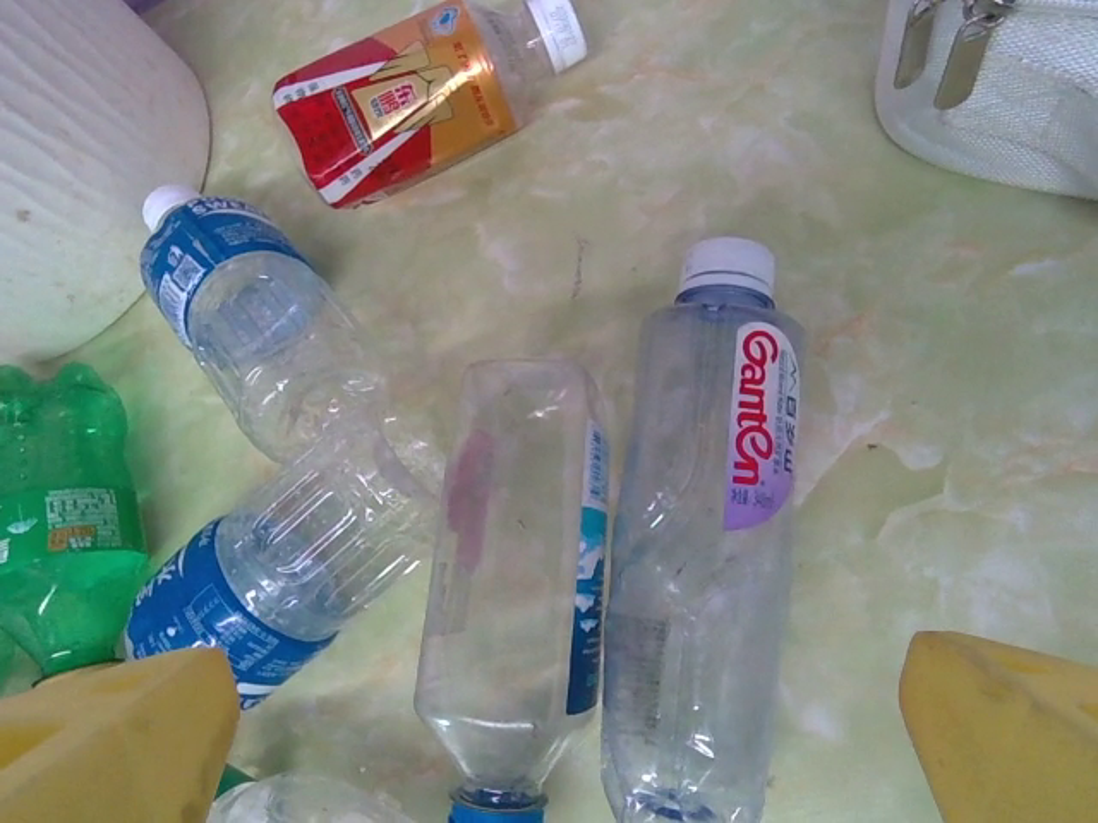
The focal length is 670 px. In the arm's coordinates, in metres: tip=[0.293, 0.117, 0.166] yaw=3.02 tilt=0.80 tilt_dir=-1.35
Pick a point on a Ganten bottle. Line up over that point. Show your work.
Ganten bottle: at (704, 549)
Going straight down, the gripper lands at: (690, 645)
Gap right in the picture ≈ 0.007 m
Gap up in the picture ≈ 0.026 m
Picture right, in the arm's axes = (cos(yaw), sin(yaw)) = (cos(3.02), sin(3.02)) = (-0.993, 0.121)
Picture up, in the arm's axes = (-sin(yaw), cos(yaw)) = (-0.121, -0.993)
Move = gap right * picture right + gap up * picture up = 0.007 * (-0.993, 0.121) + 0.026 * (-0.121, -0.993) = (-0.010, -0.025) m
Goal = tip + move = (0.293, 0.117) + (-0.010, -0.025) = (0.283, 0.092) m
Length of the move = sqrt((-0.010)^2 + (-0.025)^2) = 0.027 m
Lined up to begin with (within 0.02 m)? 0.027 >= 0.02, so no
